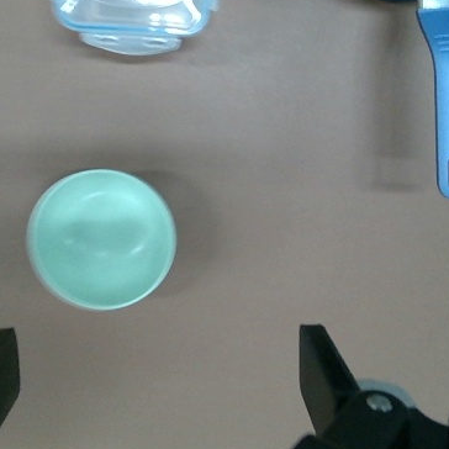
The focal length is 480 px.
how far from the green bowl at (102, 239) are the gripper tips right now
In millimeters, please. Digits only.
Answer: 334
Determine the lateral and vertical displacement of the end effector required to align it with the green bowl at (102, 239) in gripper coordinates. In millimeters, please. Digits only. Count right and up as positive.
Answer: [-76, -58]
